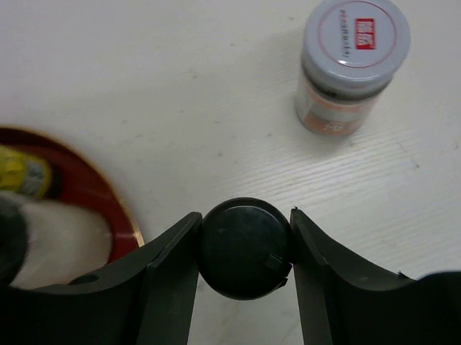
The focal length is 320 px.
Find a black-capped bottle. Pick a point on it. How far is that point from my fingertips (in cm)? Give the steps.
Where the fingertips would meet: pixel (246, 218), depth ≈ 14.9 cm
Black-capped bottle: pixel (243, 251), depth ≈ 12.6 cm
Ahead = object depth - fingertip depth = 12.6 - 14.9 = -2.3 cm
Right of the fingertips ≈ 0.0 cm
Down from the fingertips ≈ 1.0 cm
Total distance = sqrt(ahead^2 + right^2 + down^2) = sqrt((-2.3)^2 + 0.0^2 + 1.0^2) = 2.5 cm
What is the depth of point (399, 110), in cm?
27.1
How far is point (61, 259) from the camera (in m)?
0.198
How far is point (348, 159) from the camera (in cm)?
26.5
